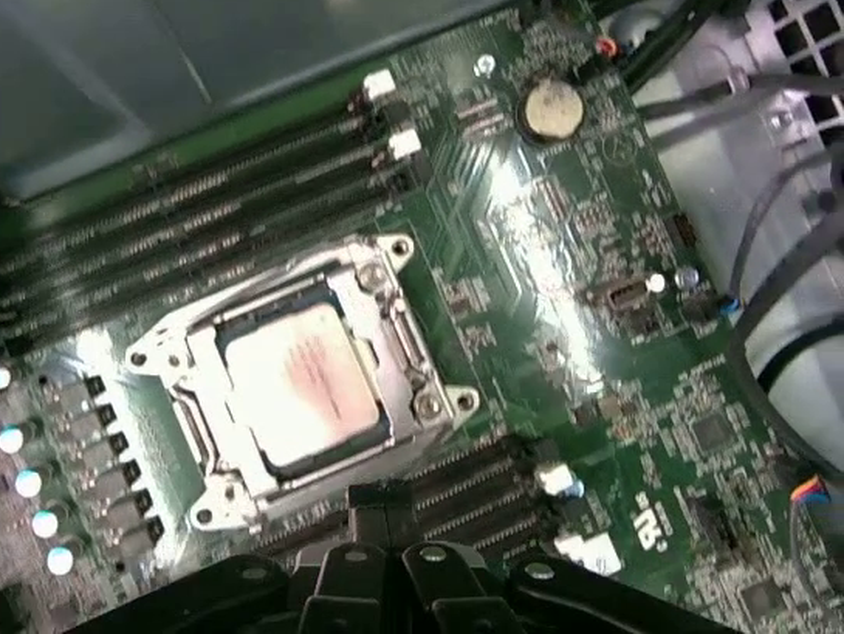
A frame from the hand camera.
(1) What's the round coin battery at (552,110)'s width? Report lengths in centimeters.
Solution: 2.0 cm.
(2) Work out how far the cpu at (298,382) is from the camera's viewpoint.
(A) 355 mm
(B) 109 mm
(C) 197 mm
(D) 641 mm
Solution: (C) 197 mm
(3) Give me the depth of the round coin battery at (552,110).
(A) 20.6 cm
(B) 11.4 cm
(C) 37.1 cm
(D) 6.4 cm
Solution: (A) 20.6 cm
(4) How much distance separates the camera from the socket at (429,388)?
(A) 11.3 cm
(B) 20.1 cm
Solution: (B) 20.1 cm
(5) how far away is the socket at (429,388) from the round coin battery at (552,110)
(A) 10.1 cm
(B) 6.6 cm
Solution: (A) 10.1 cm
